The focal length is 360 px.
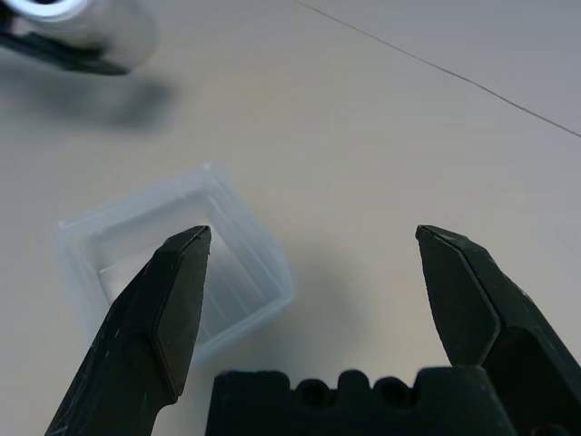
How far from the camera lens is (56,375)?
0.630 feet

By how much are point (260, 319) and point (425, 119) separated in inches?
10.91

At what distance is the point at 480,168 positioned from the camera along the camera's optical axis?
12.51 inches

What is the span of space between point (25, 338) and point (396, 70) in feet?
1.497

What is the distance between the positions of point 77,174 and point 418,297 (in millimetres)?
289

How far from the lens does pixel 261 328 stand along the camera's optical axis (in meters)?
0.213

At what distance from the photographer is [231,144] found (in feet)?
1.101

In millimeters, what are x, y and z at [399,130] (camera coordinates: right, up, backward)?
(115, 87, -356)

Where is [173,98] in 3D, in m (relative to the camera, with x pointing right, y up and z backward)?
(-0.123, 0.132, -0.396)

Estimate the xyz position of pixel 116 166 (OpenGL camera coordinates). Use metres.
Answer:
(-0.148, 0.045, -0.314)

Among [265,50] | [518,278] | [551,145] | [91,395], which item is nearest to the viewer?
[91,395]

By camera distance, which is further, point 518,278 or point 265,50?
point 265,50

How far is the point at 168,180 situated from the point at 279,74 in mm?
219

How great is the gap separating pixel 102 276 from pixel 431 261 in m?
0.209

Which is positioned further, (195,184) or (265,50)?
(265,50)

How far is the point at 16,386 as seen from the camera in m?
0.188

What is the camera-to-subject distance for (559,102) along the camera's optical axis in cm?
40.1

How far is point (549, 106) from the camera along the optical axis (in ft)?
1.290

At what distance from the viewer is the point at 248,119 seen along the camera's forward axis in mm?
367

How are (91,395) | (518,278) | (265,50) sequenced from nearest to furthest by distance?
(91,395), (518,278), (265,50)

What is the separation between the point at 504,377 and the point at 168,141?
0.326 meters

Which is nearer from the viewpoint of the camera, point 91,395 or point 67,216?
point 91,395

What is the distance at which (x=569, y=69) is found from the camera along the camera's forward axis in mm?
458
